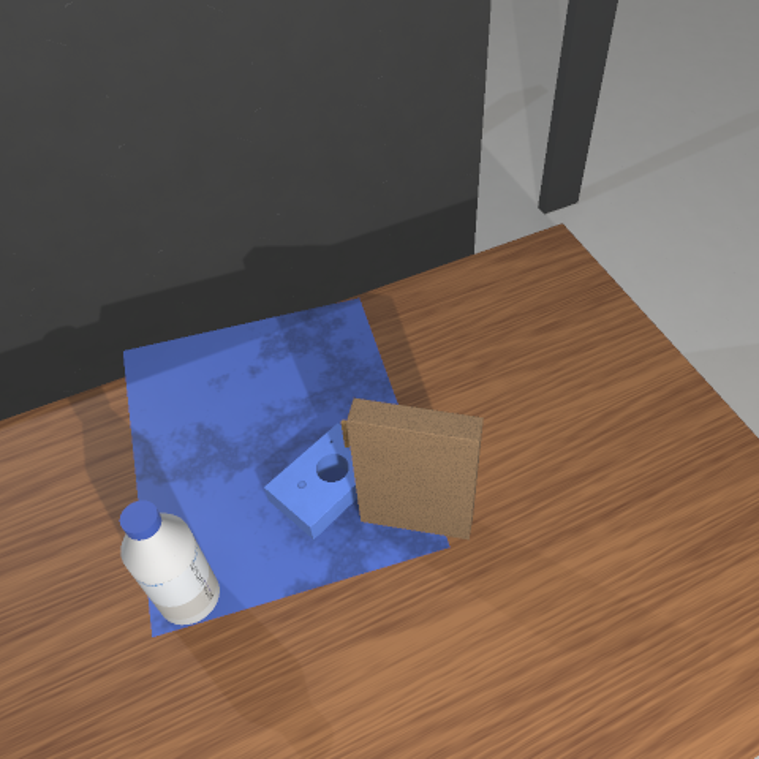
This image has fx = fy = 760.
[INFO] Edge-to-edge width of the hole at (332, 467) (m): 0.035 meters
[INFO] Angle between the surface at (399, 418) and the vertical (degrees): 90 deg
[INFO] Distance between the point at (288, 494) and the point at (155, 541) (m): 0.180 meters
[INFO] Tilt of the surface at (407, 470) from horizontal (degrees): 90 deg
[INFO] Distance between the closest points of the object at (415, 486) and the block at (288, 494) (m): 0.010 meters
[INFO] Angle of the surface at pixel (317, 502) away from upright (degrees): 90 deg
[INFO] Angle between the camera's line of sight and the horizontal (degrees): 52 deg
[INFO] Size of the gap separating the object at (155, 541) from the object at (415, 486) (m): 0.155 meters
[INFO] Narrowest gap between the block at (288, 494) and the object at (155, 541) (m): 0.093 meters
